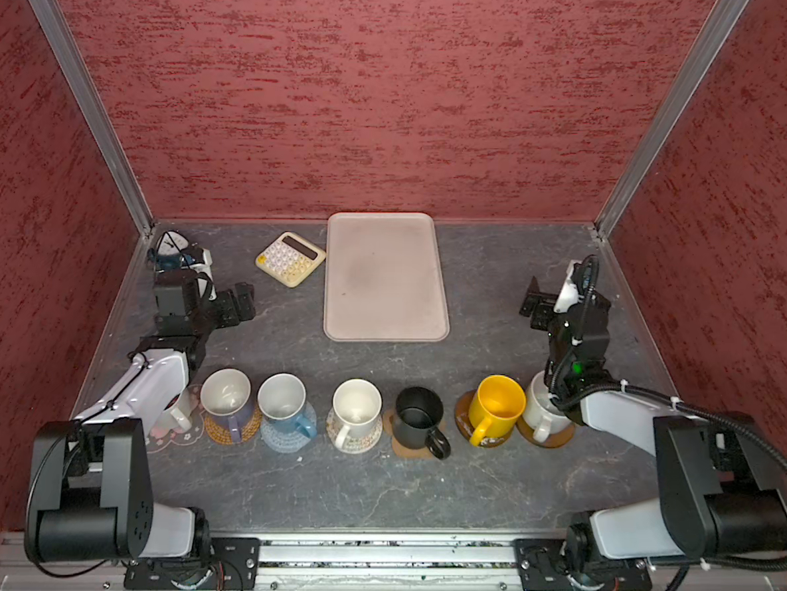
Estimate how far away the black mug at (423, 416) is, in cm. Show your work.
Edge pixels: (423, 386), (423, 445)
Actual size: about 10.6 cm
Size in pixels = 445 - 386 = 59 px
Focal length: about 480 px
Depth = focal length * actual size / size in pixels = 480 * 10.6 / 59 = 86.2 cm
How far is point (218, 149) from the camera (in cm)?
110.2
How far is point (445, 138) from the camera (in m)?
1.067
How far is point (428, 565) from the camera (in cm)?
77.2
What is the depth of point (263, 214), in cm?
126.8
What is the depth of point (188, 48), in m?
0.916
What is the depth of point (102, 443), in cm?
47.6
